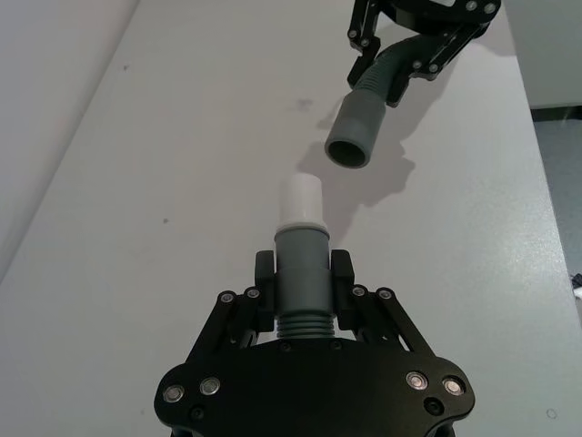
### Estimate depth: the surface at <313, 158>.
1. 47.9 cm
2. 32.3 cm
2

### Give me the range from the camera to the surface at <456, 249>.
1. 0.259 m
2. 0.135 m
1

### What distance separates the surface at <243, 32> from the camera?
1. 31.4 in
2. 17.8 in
2

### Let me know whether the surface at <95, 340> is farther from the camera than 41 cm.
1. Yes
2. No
2

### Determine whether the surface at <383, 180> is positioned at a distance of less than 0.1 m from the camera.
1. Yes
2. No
2

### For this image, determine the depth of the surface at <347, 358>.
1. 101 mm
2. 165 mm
1

